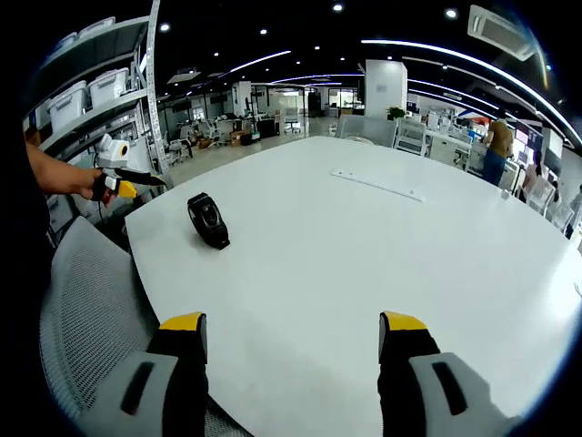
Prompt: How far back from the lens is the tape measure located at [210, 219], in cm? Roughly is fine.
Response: 31 centimetres

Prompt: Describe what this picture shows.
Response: A wide-angle view from a gripper shows a white table with a black watch-like object and a thin white strip on it, in a large open office.

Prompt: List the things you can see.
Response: A white table, a black watch-like object, a thin white strip, gripper fingers with yellow tips, a mesh chair, shelves with white bins, a person's arm, and people and desks in the background.

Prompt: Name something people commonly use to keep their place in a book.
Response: A bookmark

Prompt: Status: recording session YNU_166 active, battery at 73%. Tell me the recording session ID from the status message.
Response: YNU_166

